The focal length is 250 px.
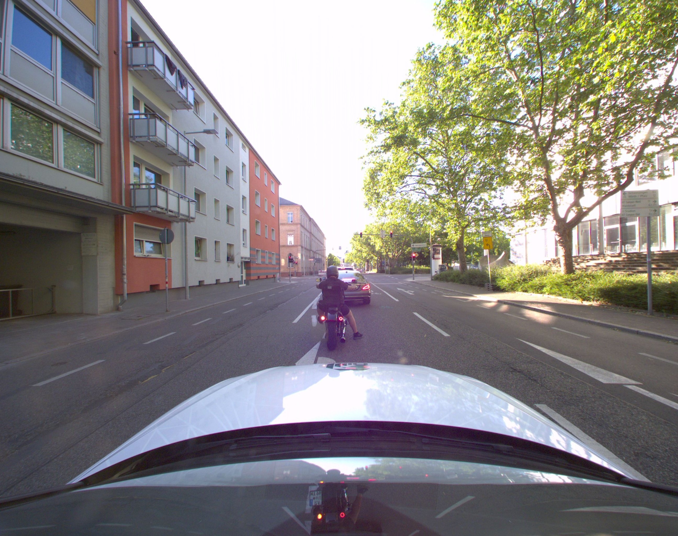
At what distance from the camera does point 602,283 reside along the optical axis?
29.5ft

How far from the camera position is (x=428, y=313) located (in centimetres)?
842

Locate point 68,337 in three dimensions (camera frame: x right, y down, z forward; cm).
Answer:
(-674, 173, 622)

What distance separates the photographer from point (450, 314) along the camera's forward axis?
26.9 ft

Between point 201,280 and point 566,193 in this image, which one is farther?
point 201,280

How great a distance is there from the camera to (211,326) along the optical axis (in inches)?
284

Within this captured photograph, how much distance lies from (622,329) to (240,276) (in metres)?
20.5

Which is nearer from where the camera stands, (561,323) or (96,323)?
(561,323)

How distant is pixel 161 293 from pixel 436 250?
2850 centimetres

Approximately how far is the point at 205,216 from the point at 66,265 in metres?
7.09

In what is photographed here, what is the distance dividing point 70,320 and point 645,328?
51.6 ft

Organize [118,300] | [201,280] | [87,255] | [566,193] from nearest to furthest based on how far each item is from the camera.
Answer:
[87,255]
[118,300]
[566,193]
[201,280]

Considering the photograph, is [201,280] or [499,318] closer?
[499,318]

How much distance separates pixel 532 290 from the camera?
12.0 m

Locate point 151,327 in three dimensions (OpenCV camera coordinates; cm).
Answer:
(-559, 174, 735)

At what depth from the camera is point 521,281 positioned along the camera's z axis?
42.3 ft

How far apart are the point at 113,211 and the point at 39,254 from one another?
338 cm

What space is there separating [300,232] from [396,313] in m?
42.3

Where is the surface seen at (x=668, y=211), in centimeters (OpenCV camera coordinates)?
(2289, -385, 1785)

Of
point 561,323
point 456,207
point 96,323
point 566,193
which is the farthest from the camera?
point 456,207

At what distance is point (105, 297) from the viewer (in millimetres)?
9087

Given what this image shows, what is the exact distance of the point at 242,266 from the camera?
2195cm

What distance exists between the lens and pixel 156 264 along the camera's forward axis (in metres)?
11.3
